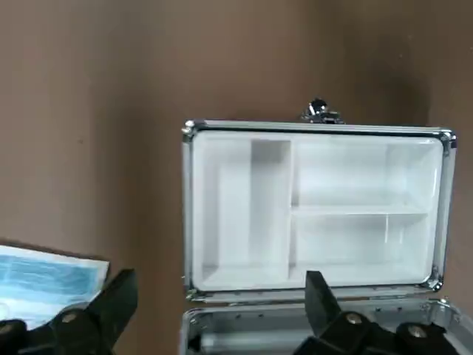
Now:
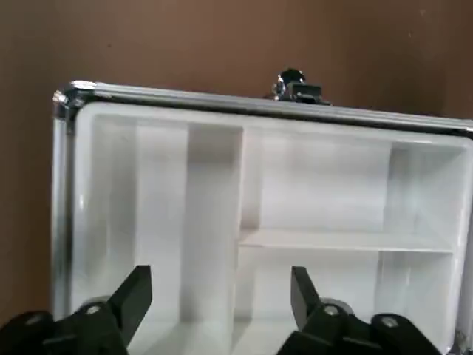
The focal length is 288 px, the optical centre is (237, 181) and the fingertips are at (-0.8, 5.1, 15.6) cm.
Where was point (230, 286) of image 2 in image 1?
[283, 244]
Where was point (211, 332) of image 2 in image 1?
[269, 273]
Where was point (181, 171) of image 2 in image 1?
[249, 169]
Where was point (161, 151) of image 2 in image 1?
[235, 155]
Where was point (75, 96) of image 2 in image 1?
[193, 128]
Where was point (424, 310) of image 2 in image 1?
[411, 253]
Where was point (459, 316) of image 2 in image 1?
[434, 255]
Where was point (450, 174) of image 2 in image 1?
[425, 162]
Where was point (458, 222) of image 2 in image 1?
[431, 193]
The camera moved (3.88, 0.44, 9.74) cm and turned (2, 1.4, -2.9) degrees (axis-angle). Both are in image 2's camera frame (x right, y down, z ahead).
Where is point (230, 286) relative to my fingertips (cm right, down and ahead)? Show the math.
Match in image 1: (283, 244)
Lens distortion: small
Corrected for the turn = (283, 244) rotated by (-2, -1.4, 2.9) degrees = (273, 256)
Disparity in x = 273 - 230 = 43 px
Pixels from centre = 273 - 237 = 36 px
Depth = (focal length * move right - pixels from centre * move ahead) / disparity = (288 * 3.88 - 36 * 9.74) / 43 = (1117.44 - 350.64) / 43 = 766.8 / 43 = 17.8 cm
Right of the camera = (x - centre x) * depth / focal length = (230 - 237) * 17.8 / 288 = -0.4 cm
Down from the camera = (y - centre y) * depth / focal length = (286 - 181) * 17.8 / 288 = 6.5 cm
From the fingertips = (right, down, depth) - fingertips = (-0.4, 6.5, 17.8) - (-0.8, 5.1, 15.6) = (0.4, 1.4, 2.2) cm
If I closed now, would that point be between the fingertips? no
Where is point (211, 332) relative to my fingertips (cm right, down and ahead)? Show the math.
Match in image 1: (269, 273)
Lens distortion: small
Corrected for the turn = (269, 273) rotated by (-2, -1.4, 2.9) degrees = (257, 285)
Disparity in y = 285 - 332 = -47 px
Pixels from centre = 285 - 181 = 104 px
Depth = (focal length * move down - pixels from centre * move ahead) / disparity = (288 * 0.44 - 104 * 9.74) / (-47) = (126.72 - 1012.96) / (-47) = -886.24 / (-47) = 18.9 cm
Right of the camera = (x - centre x) * depth / focal length = (211 - 237) * 18.9 / 288 = -1.7 cm
Down from the camera = (y - centre y) * depth / focal length = (332 - 181) * 18.9 / 288 = 9.9 cm
From the fingertips = (right, down, depth) - fingertips = (-1.7, 9.9, 18.9) - (-0.8, 5.1, 15.6) = (-0.9, 4.8, 3.3) cm
If I closed now, would that point be between the fingertips? no
